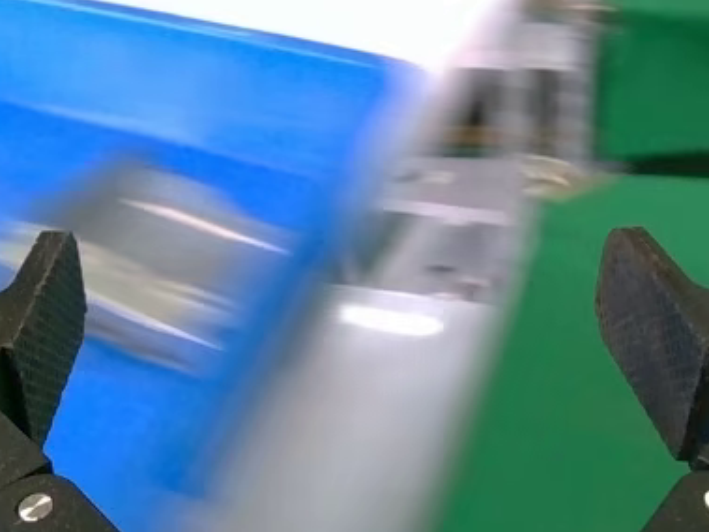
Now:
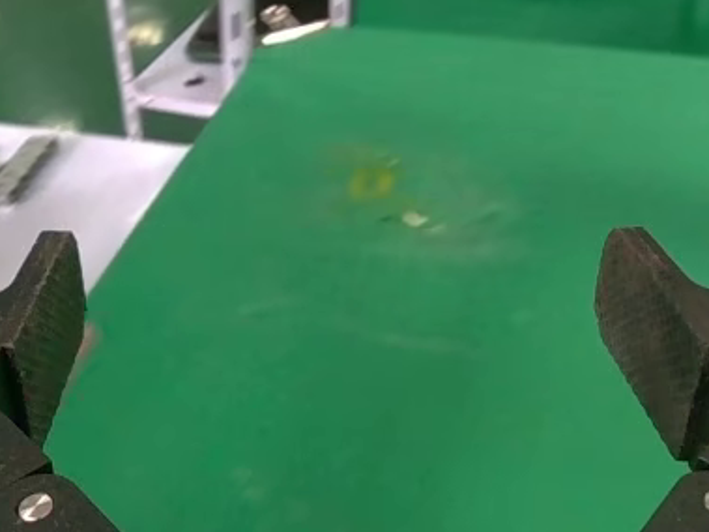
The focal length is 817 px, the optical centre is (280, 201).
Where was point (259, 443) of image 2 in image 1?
out of view
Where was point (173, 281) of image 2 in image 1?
out of view
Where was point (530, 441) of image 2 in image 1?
out of view
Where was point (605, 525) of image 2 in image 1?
out of view
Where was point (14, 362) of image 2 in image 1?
on the gripper
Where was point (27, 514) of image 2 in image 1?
on the gripper
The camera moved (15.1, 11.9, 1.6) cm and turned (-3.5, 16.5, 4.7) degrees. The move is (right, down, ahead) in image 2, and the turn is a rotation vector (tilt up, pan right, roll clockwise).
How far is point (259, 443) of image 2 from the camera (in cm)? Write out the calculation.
In image 1: out of view, so can't triangulate
Estimated depth ≈ 40.8 cm
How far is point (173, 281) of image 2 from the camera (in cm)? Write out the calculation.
In image 1: out of view, so can't triangulate
Estimated depth ≈ 50.1 cm
